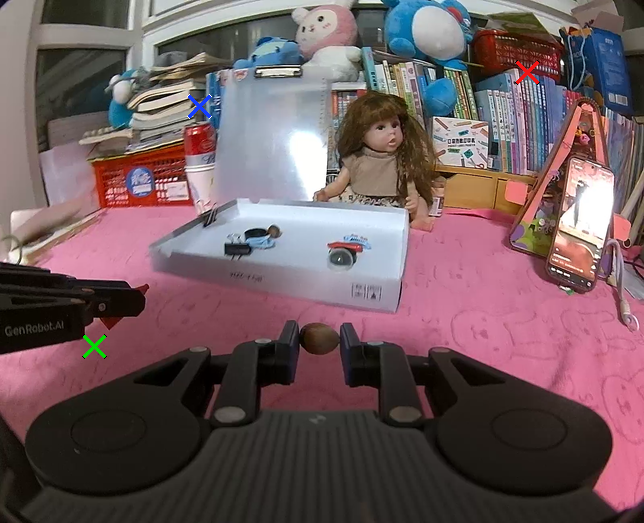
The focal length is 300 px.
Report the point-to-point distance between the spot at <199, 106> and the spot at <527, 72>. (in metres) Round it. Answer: 0.72 metres.
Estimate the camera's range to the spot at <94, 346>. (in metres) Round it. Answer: 0.21 metres.
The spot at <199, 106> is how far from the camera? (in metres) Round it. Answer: 0.55 metres.
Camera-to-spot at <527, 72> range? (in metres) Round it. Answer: 0.43 metres.
